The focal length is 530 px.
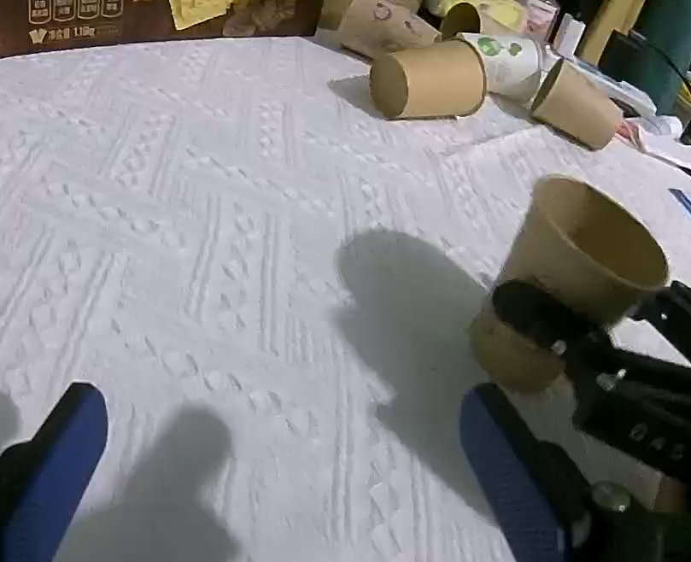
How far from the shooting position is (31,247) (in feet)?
0.691

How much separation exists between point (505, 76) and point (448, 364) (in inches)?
14.18

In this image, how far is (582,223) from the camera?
238 mm

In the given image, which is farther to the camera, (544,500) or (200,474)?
(200,474)

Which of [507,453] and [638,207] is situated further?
[638,207]

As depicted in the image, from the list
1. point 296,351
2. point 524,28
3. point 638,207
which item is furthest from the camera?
point 524,28

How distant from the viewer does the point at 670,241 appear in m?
0.414

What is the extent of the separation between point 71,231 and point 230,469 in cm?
13.7

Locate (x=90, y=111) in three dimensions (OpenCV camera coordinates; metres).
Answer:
(-0.164, -0.110, 0.301)

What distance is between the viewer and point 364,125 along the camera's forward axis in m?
0.383

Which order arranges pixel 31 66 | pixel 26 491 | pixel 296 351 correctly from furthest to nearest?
pixel 31 66 → pixel 296 351 → pixel 26 491

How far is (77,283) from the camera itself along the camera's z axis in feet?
0.678

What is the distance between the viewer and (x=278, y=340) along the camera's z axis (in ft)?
0.727

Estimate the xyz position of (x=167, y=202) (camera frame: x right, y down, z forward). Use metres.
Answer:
(-0.092, -0.040, 0.261)

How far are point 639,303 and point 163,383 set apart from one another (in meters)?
0.190

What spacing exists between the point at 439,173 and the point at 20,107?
293 millimetres

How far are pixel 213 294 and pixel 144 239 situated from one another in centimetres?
4.6

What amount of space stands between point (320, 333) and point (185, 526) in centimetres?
10.5

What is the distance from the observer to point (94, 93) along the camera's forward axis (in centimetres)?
31.8

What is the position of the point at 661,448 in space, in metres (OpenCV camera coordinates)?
(0.108, 0.057, 0.148)

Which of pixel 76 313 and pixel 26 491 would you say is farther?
pixel 76 313

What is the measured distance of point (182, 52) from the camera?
398 millimetres

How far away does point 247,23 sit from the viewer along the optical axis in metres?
0.445
